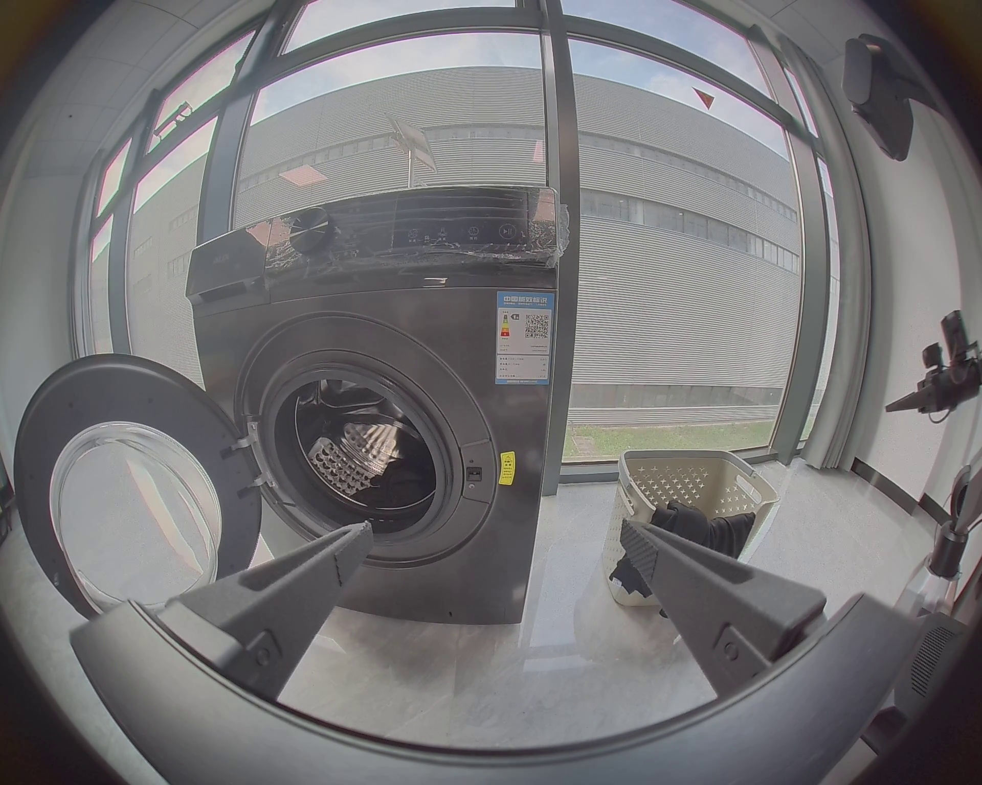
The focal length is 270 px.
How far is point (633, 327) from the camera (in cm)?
93.8
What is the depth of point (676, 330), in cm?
93.7
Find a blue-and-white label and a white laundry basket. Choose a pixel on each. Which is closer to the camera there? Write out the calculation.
Blue-and-white label: at (523, 325), depth: about 30.4 cm
White laundry basket: at (717, 483), depth: about 61.2 cm
Comparison: 30.4 < 61.2
Closer to the camera: blue-and-white label
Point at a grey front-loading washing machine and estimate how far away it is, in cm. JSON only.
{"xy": [376, 336], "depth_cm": 31.1}
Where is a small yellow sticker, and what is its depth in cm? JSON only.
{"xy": [506, 478], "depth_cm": 36.8}
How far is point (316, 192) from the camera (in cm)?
78.7
